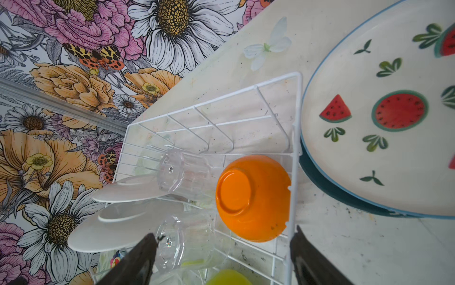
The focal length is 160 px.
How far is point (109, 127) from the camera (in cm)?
81.1
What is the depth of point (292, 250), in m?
0.090
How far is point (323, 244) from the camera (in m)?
0.196
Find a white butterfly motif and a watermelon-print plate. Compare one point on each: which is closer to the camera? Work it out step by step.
White butterfly motif: pixel (278, 43), depth: about 32.3 cm
Watermelon-print plate: pixel (378, 104), depth: about 17.3 cm
Compare the depths: 17.3 < 32.3
Answer: watermelon-print plate
